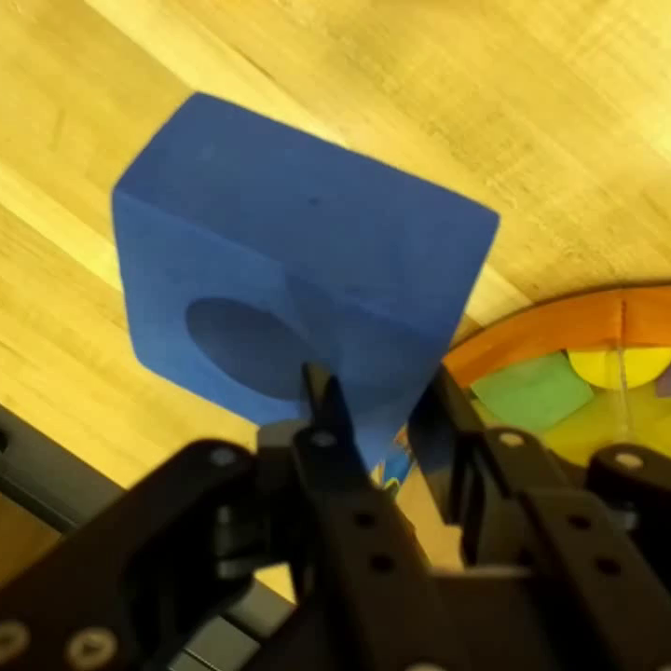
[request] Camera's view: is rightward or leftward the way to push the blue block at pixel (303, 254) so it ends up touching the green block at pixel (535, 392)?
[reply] rightward
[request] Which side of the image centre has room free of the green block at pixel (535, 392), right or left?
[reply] left
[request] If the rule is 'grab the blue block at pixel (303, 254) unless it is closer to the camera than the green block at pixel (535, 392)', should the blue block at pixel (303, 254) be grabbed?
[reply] no
